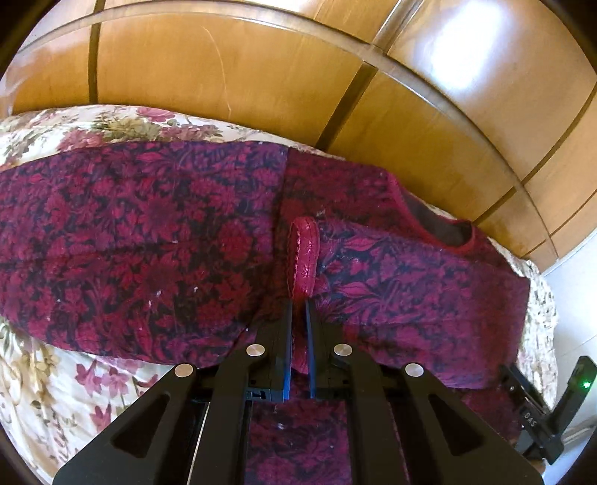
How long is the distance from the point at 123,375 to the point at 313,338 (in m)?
0.10

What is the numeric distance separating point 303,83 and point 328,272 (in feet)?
0.79

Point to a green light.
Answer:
[585, 385]

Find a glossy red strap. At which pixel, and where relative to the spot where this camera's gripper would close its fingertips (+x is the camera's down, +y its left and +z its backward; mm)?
(304,257), offset (-31, -3, 26)

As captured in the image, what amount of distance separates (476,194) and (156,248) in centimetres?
49.1

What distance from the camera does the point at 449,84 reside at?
191mm

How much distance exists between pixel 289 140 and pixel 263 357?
0.855 ft

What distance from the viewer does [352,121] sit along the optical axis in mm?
263

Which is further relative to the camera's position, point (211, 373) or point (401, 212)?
point (401, 212)

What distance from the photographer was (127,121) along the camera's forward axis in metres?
0.17

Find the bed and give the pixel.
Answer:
(56, 392)

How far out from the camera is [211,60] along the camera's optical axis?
19.2cm

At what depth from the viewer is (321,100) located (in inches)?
9.57

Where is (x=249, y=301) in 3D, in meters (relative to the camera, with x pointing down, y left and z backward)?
(0.026, 0.024, -0.111)

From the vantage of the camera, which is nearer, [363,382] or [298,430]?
[363,382]

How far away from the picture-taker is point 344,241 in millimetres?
111

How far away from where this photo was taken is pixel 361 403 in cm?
5.1

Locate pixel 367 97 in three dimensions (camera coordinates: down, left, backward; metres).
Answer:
(-0.189, -0.087, -0.233)

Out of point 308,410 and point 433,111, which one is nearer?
point 308,410

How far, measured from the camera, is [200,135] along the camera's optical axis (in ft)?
0.64
